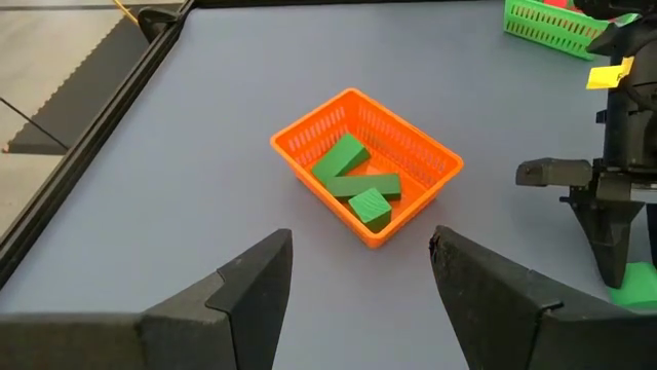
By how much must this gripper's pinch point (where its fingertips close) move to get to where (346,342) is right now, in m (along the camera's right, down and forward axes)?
(0.002, 0.108, 0.163)

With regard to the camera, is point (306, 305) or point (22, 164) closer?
point (306, 305)

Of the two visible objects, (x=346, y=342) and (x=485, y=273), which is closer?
(x=485, y=273)

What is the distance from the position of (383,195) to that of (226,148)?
0.206m

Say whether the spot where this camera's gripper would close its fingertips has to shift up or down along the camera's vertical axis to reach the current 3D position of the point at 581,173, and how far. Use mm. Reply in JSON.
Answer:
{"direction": "up", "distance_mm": 30}

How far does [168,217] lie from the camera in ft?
1.185

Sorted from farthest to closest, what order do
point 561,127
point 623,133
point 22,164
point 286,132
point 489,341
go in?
point 22,164
point 561,127
point 286,132
point 623,133
point 489,341

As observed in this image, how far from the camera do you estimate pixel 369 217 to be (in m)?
0.299

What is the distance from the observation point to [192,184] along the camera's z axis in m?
0.384

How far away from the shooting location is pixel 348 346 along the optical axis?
0.271 meters

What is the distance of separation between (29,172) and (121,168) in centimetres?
170.5

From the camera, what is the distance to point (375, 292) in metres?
0.294

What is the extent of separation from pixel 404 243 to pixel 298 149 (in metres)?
0.145

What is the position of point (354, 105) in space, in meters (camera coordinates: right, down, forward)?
(0.026, -0.091, 0.367)

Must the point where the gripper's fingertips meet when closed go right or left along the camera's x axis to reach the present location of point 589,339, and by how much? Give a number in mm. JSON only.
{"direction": "right", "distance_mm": 27}

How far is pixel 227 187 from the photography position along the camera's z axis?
0.376 metres

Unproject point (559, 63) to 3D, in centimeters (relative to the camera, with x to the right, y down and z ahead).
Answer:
(30.5, -16.6, 43.9)

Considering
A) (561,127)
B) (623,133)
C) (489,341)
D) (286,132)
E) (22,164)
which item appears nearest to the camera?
(489,341)

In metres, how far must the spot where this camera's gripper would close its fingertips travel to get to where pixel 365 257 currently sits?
0.209

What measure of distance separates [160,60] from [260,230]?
1.231 ft

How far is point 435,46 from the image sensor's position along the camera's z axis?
1.590 feet

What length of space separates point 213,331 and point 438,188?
25.6 centimetres

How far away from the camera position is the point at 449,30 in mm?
505

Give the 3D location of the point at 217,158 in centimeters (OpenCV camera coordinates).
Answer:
(-13.8, -3.6, 40.3)

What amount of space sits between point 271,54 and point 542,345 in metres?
0.529

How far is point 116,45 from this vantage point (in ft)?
7.178
